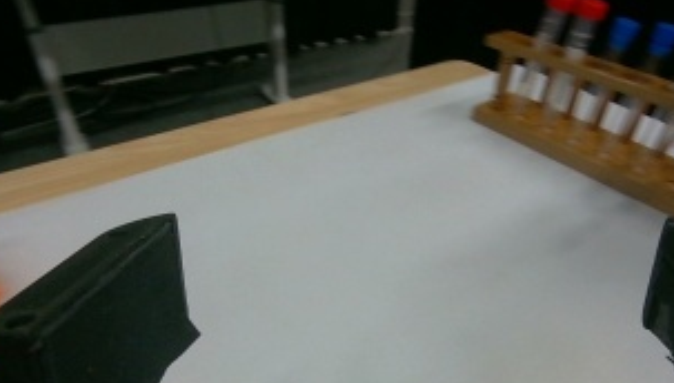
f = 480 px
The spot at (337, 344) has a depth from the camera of 26.1 cm.
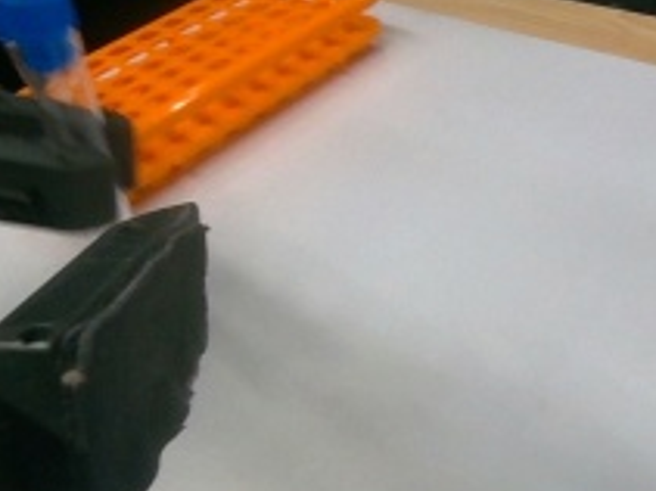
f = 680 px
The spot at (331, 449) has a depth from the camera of 26.6 cm.
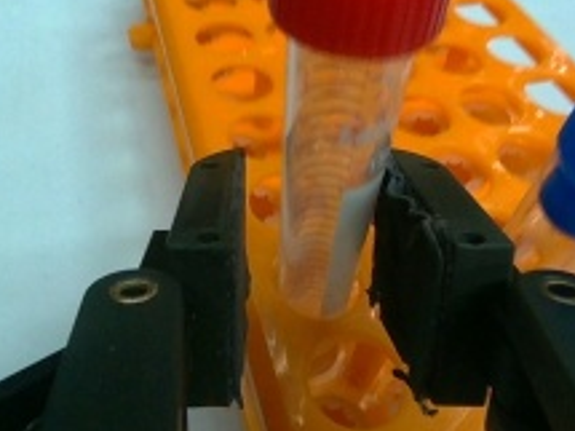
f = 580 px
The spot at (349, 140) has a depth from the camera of 7.3 cm.
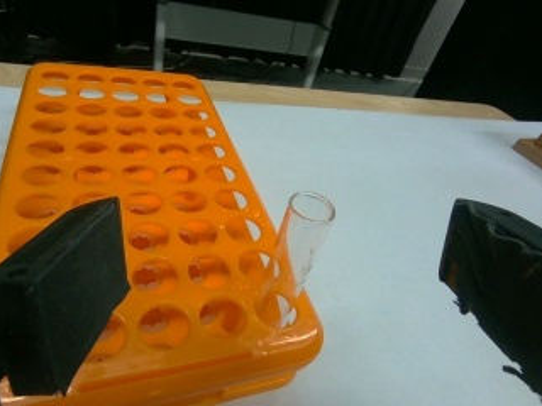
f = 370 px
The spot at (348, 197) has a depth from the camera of 31.2 cm.
